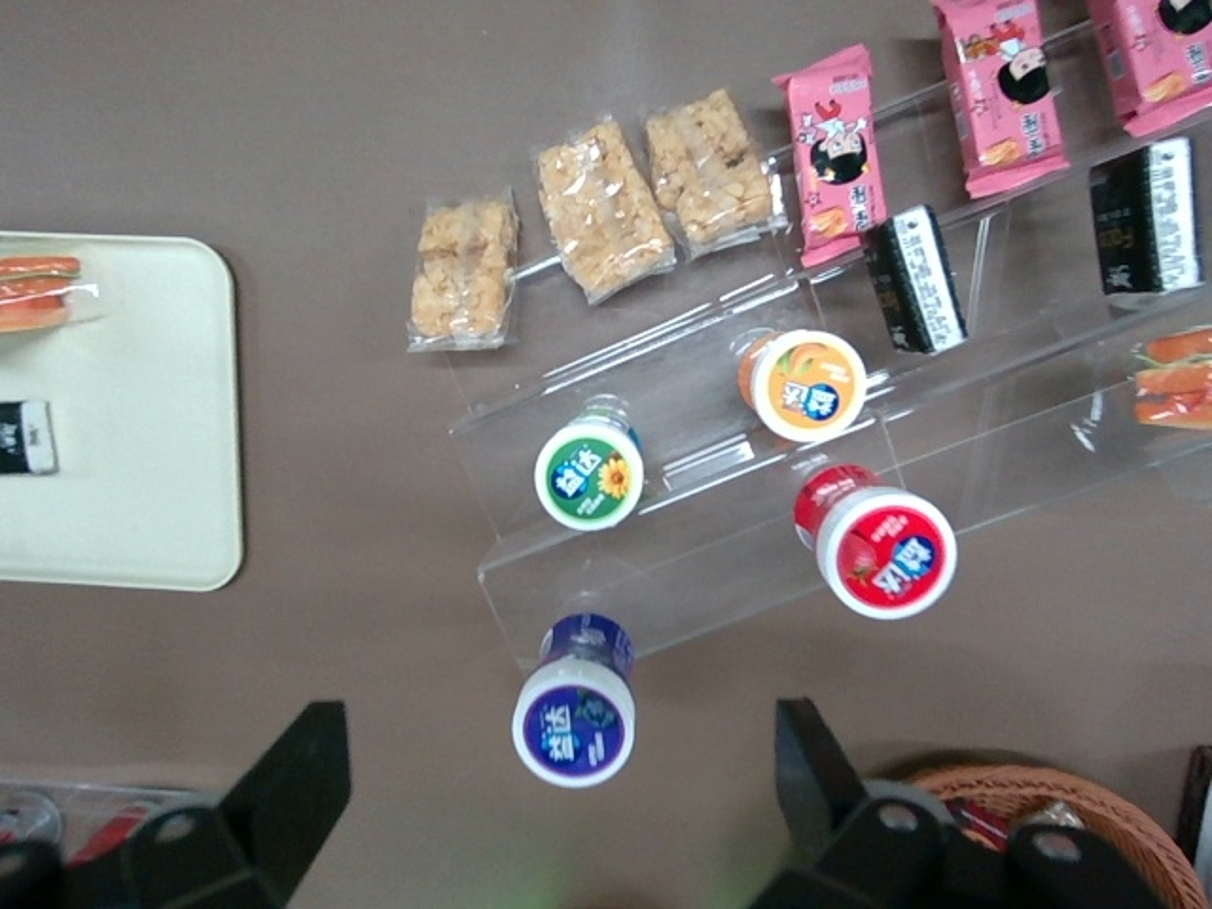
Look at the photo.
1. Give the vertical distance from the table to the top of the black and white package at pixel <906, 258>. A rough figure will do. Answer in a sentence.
Measured up from the table, the highest point of the black and white package at pixel <906, 258> is at 14 cm.
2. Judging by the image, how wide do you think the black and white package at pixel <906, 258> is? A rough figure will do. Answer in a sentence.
From the image, the width of the black and white package at pixel <906, 258> is estimated at 4 cm.
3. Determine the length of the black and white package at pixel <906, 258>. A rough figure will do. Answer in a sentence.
Based on the photo, the length of the black and white package at pixel <906, 258> is estimated at 7 cm.
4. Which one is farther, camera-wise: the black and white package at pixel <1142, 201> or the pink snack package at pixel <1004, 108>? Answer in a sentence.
Comparing the pink snack package at pixel <1004, 108> and the black and white package at pixel <1142, 201>, the more distant object is the pink snack package.
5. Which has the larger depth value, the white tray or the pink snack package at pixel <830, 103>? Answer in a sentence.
In terms of distance to the camera, between the white tray and the pink snack package at pixel <830, 103> the larger belongs to the white tray.
